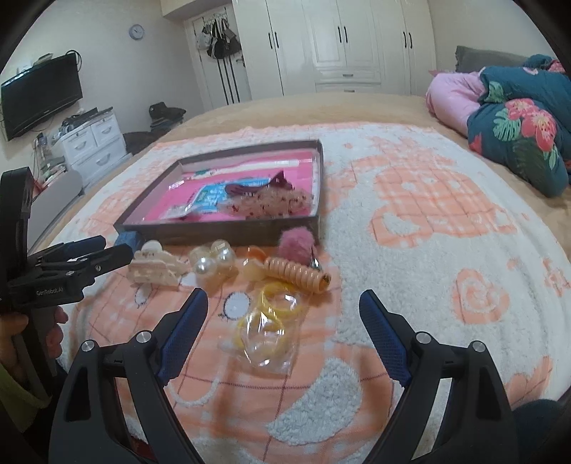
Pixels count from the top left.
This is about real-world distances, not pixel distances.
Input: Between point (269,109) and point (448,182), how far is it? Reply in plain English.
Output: The distance separating point (448,182) and point (269,109) is roughly 93.5cm.
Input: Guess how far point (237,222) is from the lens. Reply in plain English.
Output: From the viewpoint of this photo, point (237,222) is 21.7cm away.
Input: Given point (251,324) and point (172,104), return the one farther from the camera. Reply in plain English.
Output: In this photo, of point (251,324) and point (172,104), the more distant one is point (172,104).
